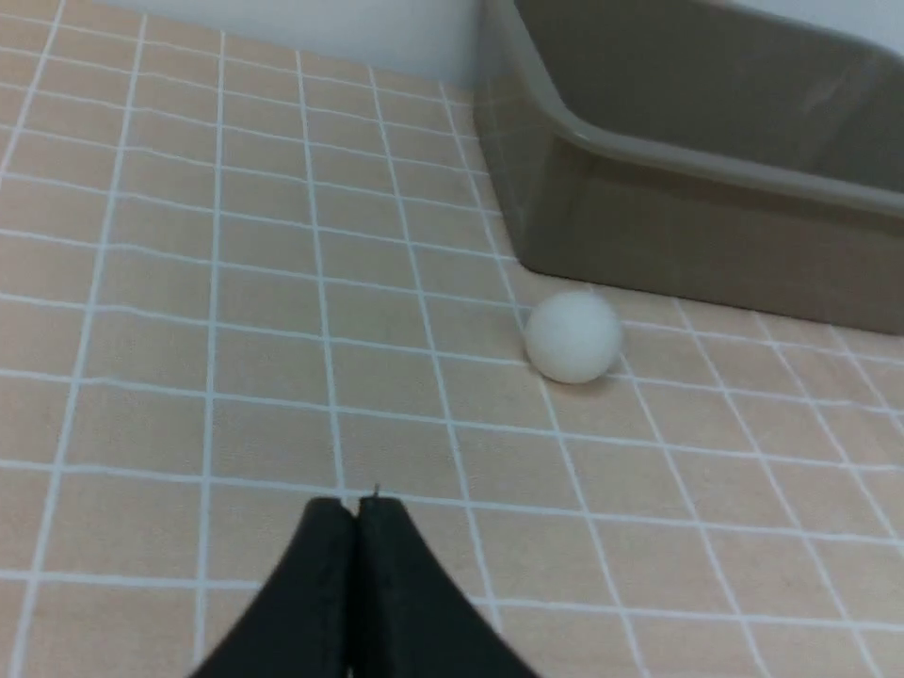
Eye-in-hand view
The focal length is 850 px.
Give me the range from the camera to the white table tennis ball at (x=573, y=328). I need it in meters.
0.35

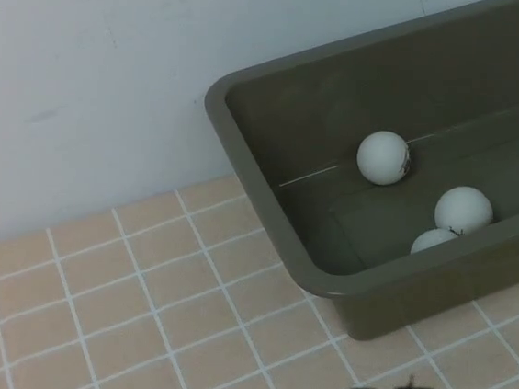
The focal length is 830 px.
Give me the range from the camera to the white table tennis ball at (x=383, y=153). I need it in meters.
0.60

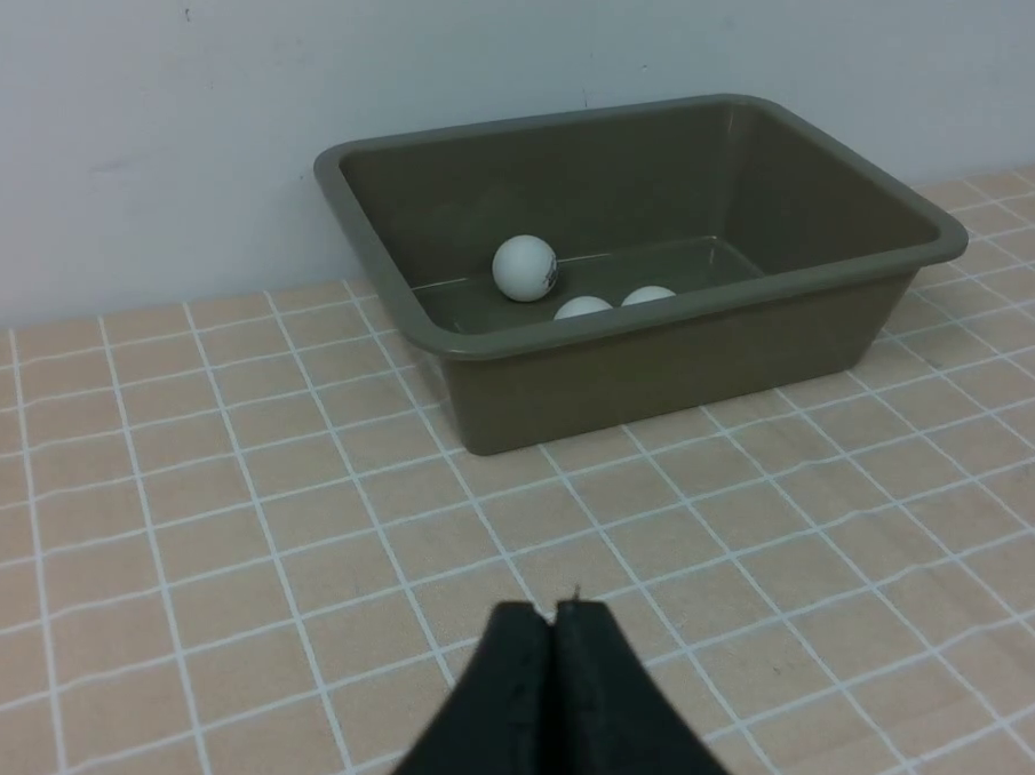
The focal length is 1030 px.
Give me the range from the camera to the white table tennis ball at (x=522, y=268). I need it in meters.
0.61

